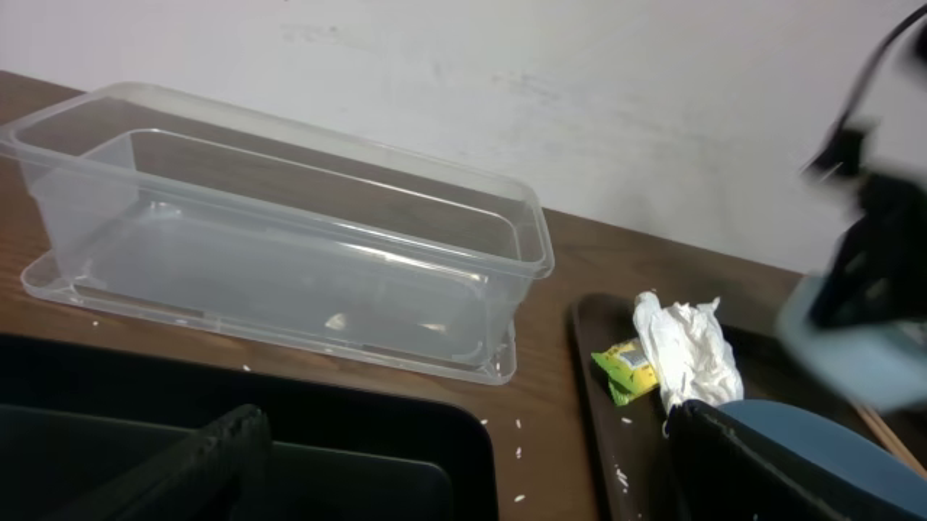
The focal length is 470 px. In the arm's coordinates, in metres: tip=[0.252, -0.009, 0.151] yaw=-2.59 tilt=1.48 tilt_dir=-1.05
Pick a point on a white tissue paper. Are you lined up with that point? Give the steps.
White tissue paper: at (690, 355)
Going straight down, the gripper lands: below the image
Error right in the image ≈ 0.212 m
Error up in the image ≈ 0.203 m
Image right, in the arm's axes = (cos(yaw), sin(yaw)) = (cos(-2.59), sin(-2.59)) = (-0.852, -0.524)
Image up, in the arm's axes = (-sin(yaw), cos(yaw)) = (0.524, -0.852)
Move = error right × image right + error up × image up = 0.212 × (-0.852, -0.524) + 0.203 × (0.524, -0.852) = (-0.074, -0.284) m
Target = tip + move = (0.252, -0.009) + (-0.074, -0.284) = (0.178, -0.293) m
Distance to move = √((-0.074)² + (-0.284)²) = 0.293 m
Lined up (within 0.02 m)? 0.293 ≥ 0.02, so no
